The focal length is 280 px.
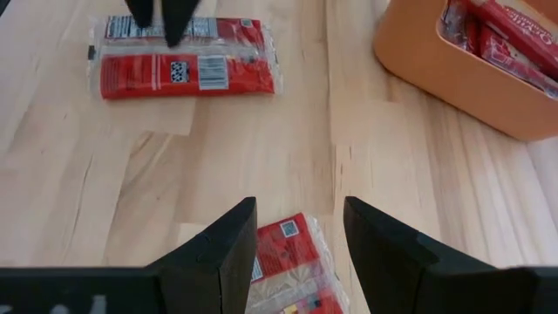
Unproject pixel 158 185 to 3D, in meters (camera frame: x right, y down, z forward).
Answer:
(-0.100, 0.022, 0.238)

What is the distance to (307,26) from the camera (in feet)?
1.147

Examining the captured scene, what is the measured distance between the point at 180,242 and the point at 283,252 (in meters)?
0.083

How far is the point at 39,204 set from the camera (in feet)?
0.701

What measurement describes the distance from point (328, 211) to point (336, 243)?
29 mm

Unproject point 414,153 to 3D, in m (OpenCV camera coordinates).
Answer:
(0.151, -0.007, 0.307)

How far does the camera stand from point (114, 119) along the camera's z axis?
252 millimetres

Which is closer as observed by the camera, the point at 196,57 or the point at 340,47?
the point at 196,57

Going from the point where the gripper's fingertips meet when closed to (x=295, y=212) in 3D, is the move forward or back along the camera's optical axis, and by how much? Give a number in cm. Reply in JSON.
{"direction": "forward", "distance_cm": 14.5}

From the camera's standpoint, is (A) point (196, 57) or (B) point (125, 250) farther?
(A) point (196, 57)

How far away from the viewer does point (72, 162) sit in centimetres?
23.1

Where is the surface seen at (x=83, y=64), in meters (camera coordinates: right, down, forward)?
(-0.185, -0.091, 0.267)

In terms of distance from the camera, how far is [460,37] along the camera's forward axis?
0.301m

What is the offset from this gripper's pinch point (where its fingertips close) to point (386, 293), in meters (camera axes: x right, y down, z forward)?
(0.019, 0.017, -0.035)

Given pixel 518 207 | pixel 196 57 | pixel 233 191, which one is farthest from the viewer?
pixel 518 207

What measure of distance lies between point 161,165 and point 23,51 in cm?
17.2

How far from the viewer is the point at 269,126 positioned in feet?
0.928

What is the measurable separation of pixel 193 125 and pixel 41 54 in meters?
0.157

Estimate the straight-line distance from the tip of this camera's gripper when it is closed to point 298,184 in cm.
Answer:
15.6

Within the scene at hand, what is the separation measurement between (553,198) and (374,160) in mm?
224

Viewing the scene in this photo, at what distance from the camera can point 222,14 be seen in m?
0.329

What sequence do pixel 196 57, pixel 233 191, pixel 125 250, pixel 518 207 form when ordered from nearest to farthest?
1. pixel 125 250
2. pixel 233 191
3. pixel 196 57
4. pixel 518 207

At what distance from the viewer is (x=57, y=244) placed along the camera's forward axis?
0.206 m

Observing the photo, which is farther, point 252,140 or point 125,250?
point 252,140

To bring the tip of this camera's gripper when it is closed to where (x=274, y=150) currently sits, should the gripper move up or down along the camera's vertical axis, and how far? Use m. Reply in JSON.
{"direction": "up", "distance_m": 0.027}

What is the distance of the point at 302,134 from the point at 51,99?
23.1 centimetres

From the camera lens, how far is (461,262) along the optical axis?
5.9 cm
